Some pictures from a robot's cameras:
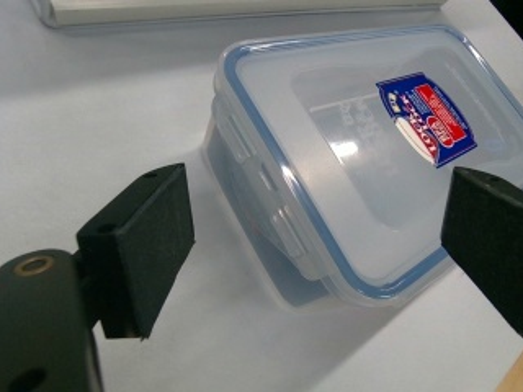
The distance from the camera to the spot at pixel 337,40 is 17.6 centimetres.
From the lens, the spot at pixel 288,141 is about 14.0 centimetres away.
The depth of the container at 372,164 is 14.9 centimetres.
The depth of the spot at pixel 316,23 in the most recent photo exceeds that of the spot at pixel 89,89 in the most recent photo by 9.6 centimetres.
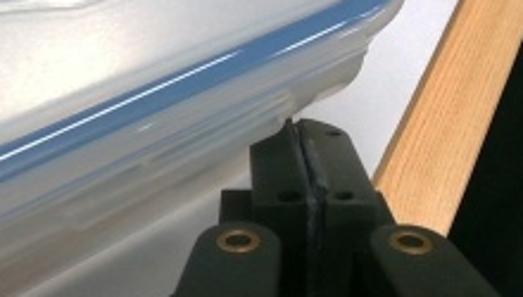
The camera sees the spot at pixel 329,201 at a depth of 8.6 centimetres.
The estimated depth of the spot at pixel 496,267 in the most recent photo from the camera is 26.3 centimetres.
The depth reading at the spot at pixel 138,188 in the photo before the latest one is 8.9 centimetres.
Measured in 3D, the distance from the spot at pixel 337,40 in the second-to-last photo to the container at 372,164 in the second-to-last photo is 7.1 centimetres.
